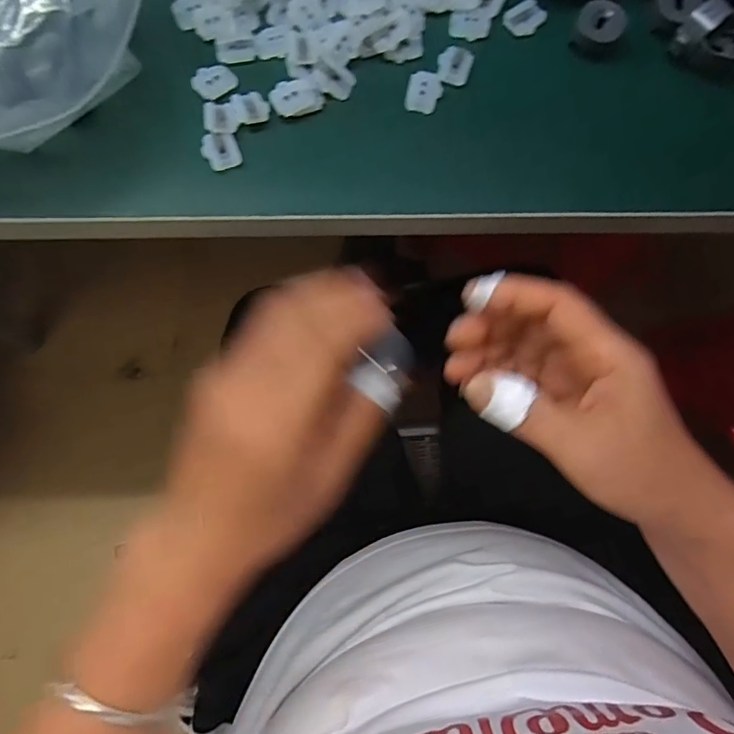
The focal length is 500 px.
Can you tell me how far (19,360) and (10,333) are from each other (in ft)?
0.197

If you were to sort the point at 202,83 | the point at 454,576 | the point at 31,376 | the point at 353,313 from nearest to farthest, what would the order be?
the point at 353,313
the point at 202,83
the point at 454,576
the point at 31,376

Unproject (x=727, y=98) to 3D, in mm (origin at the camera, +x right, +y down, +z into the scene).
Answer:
(203, -151, 280)

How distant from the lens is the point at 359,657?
1.004 feet

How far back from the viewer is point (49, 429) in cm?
109.5

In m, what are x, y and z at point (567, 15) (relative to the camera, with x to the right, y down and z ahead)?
(0.113, -0.197, 0.280)

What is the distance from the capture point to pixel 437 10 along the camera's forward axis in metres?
0.286

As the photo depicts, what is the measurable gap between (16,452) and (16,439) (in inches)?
1.15

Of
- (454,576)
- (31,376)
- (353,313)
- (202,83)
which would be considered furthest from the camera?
(31,376)

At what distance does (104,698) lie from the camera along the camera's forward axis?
0.213 meters

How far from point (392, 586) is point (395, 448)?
0.619 ft

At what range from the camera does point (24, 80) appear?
9.57 inches

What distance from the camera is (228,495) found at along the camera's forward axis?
21.7 centimetres

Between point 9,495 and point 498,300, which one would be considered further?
point 9,495

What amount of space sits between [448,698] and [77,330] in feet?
3.614

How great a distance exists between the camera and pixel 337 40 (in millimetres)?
270

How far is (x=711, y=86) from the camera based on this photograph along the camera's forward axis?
0.278 meters

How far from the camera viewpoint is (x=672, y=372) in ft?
2.801

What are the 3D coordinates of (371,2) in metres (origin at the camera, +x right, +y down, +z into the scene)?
(0.003, -0.197, 0.270)

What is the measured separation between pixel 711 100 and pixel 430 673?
0.362m

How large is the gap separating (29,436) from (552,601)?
111.9 centimetres

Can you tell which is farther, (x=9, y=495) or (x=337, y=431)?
(x=9, y=495)

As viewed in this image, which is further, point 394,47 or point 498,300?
point 394,47
